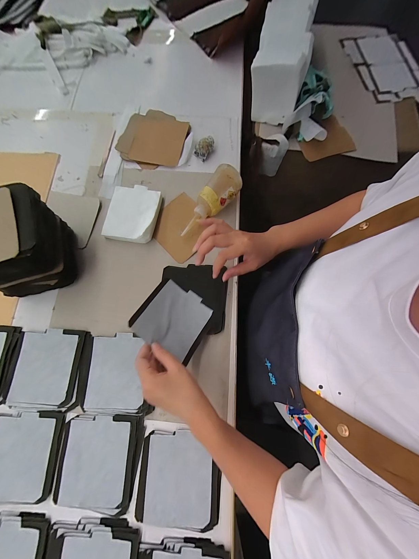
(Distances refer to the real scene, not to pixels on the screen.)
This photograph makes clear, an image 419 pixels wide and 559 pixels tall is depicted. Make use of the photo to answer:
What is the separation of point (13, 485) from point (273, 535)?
1.367ft

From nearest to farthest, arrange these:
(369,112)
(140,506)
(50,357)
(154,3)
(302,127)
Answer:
(140,506) < (50,357) < (302,127) < (369,112) < (154,3)

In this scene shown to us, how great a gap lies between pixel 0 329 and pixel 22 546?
356mm

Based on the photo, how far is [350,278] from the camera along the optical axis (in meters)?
0.24

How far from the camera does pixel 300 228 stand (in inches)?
15.35

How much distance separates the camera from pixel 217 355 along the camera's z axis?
0.38 meters

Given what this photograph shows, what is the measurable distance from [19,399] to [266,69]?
33.01 inches

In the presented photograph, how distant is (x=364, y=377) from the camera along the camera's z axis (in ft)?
0.60

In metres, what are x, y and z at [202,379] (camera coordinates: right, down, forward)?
(-0.014, 0.191, 0.367)

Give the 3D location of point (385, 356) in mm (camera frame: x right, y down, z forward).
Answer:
(152, 69, 177)

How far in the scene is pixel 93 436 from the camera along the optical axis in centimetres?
33.4

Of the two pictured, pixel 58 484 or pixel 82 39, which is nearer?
pixel 58 484

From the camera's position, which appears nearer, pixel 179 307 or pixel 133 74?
pixel 179 307

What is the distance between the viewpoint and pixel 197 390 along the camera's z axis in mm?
280

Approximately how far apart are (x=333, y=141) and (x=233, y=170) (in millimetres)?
321

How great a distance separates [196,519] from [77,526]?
19.2 cm

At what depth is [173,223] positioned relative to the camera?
0.48m

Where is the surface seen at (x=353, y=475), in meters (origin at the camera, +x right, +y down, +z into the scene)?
(0.122, 0.169, 0.165)

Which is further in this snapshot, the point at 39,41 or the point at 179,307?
the point at 39,41

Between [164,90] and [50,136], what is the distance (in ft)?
1.42

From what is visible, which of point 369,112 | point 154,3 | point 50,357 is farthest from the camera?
point 154,3

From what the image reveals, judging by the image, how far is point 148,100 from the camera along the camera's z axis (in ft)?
2.56

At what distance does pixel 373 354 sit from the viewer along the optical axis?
0.18m
